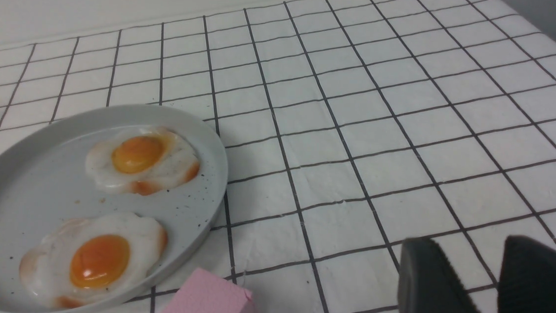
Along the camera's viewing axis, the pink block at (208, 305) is 218 mm out.
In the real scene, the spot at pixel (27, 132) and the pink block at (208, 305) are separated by 275 mm, point to point.
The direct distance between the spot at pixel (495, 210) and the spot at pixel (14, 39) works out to 534 mm.
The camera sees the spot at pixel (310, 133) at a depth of 357 mm.
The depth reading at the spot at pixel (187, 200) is 314 mm.
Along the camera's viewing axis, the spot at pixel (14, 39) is 529 mm out.
